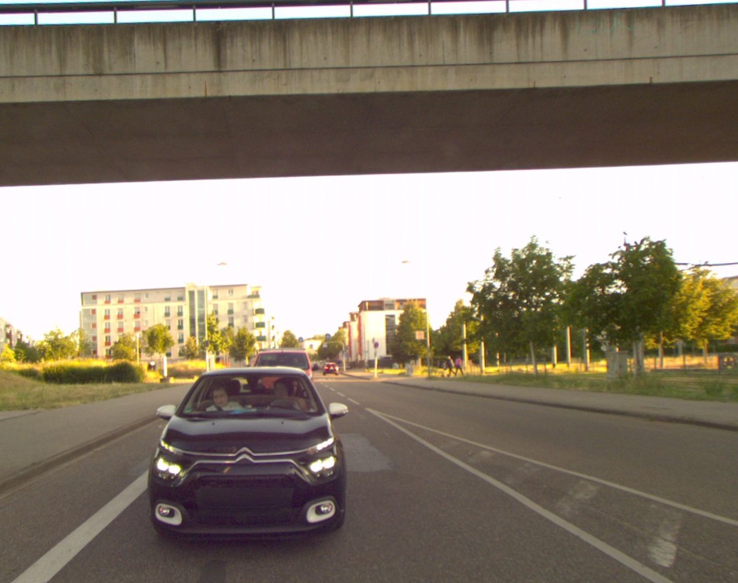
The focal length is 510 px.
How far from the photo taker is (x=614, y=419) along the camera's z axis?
14.1 meters

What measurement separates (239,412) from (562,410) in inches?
498

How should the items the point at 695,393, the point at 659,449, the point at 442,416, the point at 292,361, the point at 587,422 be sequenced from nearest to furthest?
the point at 659,449 → the point at 587,422 → the point at 442,416 → the point at 292,361 → the point at 695,393

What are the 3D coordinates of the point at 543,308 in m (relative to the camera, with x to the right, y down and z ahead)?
(8.34, 1.02, 26.75)

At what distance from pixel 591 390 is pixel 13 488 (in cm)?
2017

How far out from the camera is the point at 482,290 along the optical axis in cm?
3053

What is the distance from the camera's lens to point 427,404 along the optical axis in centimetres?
1819

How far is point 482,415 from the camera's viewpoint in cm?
1467

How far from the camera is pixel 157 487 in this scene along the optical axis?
3678 millimetres

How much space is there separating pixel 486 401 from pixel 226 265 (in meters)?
23.6

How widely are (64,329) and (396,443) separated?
7076 centimetres

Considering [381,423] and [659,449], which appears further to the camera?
[381,423]

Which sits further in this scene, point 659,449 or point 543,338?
point 543,338

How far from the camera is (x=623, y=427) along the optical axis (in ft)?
40.6

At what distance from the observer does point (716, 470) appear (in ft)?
25.7

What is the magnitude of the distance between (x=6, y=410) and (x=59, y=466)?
9813 mm

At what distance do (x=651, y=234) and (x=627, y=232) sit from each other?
5429mm

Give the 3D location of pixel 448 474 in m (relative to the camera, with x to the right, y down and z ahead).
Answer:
(1.08, 2.57, 7.05)

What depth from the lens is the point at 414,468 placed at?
293 inches

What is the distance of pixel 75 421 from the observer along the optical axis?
1168cm

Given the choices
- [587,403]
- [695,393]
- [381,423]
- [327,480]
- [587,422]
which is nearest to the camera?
[327,480]

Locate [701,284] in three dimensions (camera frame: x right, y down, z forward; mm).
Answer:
(27370, -84, 48101)

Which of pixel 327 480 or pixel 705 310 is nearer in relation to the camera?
pixel 327 480
